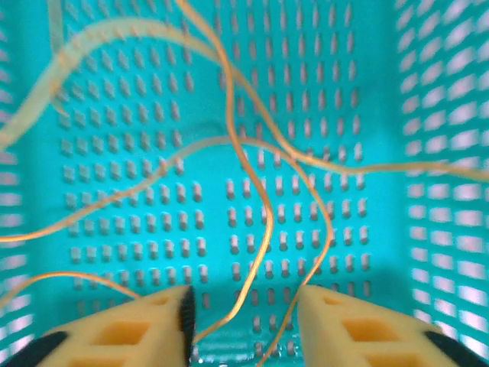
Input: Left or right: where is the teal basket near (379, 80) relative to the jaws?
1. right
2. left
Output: 1. right
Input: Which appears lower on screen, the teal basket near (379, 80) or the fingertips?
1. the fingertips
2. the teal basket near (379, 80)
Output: 1. the fingertips
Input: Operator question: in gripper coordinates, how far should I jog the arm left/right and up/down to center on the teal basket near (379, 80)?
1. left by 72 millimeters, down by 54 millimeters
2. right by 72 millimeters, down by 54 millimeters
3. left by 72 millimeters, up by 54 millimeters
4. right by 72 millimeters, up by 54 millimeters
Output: 4. right by 72 millimeters, up by 54 millimeters
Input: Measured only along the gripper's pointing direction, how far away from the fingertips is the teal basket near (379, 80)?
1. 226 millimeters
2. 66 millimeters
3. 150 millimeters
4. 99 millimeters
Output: 4. 99 millimeters
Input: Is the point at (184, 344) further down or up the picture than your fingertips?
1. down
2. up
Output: 1. down
